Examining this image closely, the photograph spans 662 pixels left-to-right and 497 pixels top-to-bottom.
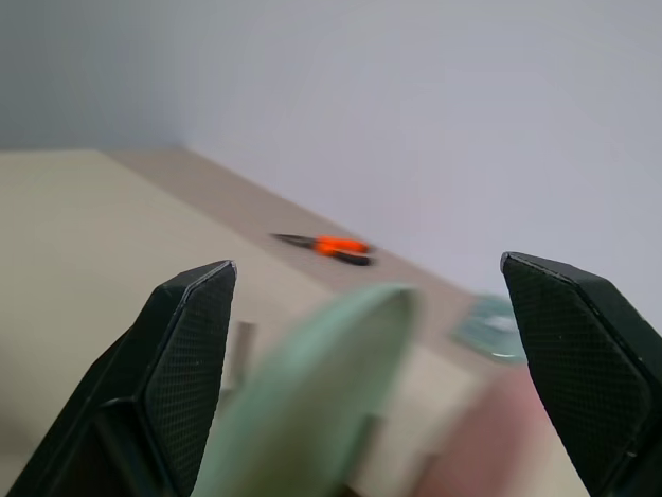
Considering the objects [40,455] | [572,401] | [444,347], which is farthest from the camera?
[444,347]

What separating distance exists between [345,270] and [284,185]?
232 mm

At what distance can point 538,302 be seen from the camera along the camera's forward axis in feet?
0.277

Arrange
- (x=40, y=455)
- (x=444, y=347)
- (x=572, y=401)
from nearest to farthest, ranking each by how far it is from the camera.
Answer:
(x=40, y=455) < (x=572, y=401) < (x=444, y=347)

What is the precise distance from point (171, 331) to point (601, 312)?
6.9cm

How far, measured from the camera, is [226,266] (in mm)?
92

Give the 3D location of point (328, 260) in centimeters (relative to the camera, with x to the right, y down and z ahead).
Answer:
(-0.3, 1.7, 61.9)

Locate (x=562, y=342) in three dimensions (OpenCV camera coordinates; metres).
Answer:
(0.042, 0.017, 0.076)

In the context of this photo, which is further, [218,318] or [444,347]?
[444,347]

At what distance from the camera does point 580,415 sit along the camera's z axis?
0.071m

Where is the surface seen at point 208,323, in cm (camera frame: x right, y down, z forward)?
(-2.4, 1.5, 8.2)

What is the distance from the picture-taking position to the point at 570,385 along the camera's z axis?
74 millimetres

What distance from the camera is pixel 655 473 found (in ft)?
0.197

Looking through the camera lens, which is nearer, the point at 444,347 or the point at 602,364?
the point at 602,364

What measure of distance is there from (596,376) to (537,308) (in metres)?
0.020

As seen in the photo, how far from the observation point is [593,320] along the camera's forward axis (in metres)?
0.067

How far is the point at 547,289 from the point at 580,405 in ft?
0.070

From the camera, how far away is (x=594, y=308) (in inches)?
2.70

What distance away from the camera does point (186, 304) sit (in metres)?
0.072

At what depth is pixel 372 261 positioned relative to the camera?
2.148 ft
